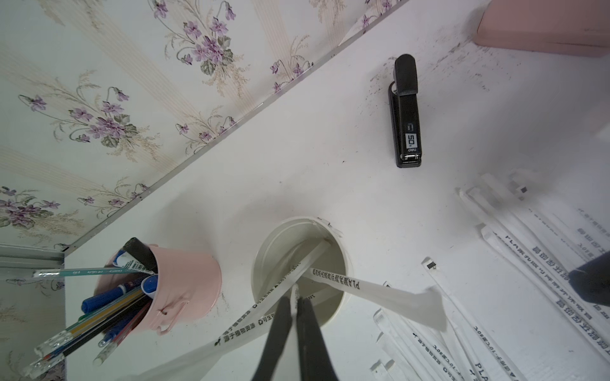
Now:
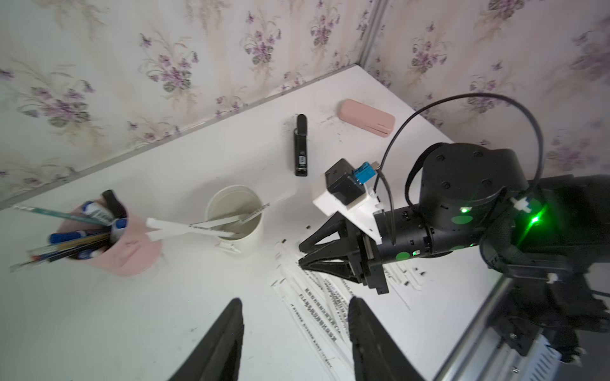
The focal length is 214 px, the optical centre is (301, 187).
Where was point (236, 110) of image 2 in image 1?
[300, 76]
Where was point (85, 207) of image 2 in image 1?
[116, 260]
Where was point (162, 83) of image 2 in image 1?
[198, 64]
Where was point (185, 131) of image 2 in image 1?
[242, 121]
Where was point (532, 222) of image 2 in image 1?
out of view
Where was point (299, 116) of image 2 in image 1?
[399, 60]
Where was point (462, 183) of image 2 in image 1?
out of view
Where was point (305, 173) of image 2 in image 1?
[417, 162]
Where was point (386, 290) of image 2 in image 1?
out of view
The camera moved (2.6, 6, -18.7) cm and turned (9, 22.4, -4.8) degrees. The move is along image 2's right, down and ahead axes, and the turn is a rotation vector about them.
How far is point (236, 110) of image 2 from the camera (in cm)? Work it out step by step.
In image 1: (300, 76)
Lens distortion: small, but non-square pixels can throw off triangulation
Depth by eye ≈ 65.0 cm
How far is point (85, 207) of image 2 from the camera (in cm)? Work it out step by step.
In image 1: (116, 260)
Lens distortion: small
With the camera's turn undone = (116, 260) rotated by (-9, -22.4, 4.8) degrees = (-180, 338)
Shift in x = -180 - 85 = -265 px
Pixels from centre = -180 - 301 = -481 px
Depth = (focal length × move right - pixels from centre × move ahead) / shift = (214 × 2.6 - (-481) × (-18.7)) / (-265) = (556.4 - 8994.7) / (-265) = -8438.3 / (-265) = 31.8 cm
